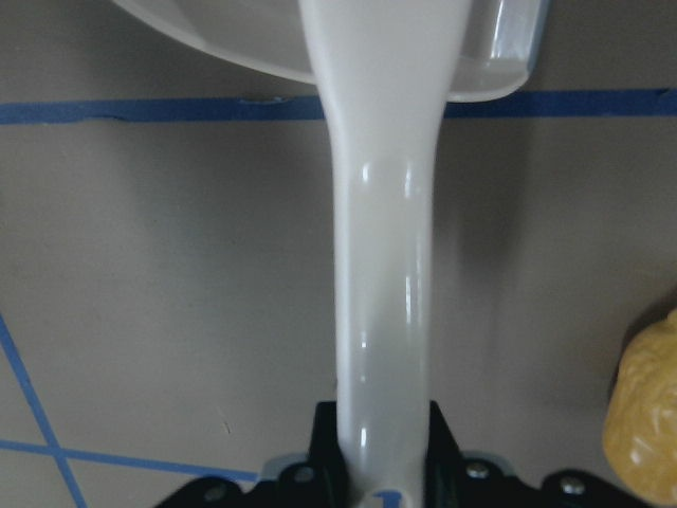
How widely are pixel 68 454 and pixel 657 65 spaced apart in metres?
0.409

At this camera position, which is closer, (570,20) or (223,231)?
(570,20)

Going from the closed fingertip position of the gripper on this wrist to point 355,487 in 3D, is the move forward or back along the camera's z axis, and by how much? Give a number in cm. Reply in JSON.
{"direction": "back", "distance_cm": 3.9}

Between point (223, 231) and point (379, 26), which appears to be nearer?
point (379, 26)

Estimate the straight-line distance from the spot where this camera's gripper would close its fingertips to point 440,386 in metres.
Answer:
0.107

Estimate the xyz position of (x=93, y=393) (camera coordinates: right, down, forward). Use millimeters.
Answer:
(-156, 87, 311)

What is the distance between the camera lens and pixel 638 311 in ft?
0.722

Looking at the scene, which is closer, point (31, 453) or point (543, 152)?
point (543, 152)

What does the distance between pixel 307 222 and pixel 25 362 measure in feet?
0.710

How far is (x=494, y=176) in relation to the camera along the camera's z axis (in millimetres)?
203

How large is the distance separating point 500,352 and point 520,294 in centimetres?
3.4

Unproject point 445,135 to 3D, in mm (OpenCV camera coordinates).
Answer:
(43, -49, 199)

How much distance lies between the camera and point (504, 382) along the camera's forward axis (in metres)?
0.251

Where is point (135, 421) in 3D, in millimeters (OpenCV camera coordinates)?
(-132, 107, 316)

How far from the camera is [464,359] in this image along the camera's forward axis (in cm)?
24.8

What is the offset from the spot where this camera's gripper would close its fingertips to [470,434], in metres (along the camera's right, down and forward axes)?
(0.060, 0.041, 0.110)

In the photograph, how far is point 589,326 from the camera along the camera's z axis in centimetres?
22.8

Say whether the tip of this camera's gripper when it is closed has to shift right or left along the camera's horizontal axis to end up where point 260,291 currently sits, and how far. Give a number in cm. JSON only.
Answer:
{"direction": "left", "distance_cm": 5.3}

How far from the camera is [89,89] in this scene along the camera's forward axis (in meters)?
0.217

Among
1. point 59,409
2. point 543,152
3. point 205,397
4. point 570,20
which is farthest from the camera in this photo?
point 59,409

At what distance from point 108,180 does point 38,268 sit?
0.077 metres

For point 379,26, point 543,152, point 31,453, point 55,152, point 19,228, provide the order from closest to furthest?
point 379,26, point 543,152, point 55,152, point 19,228, point 31,453

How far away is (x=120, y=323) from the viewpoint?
0.914ft

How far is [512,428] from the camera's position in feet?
0.865

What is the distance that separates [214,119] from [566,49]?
0.142 meters

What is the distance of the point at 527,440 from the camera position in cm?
26.6

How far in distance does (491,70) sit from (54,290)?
0.252 meters
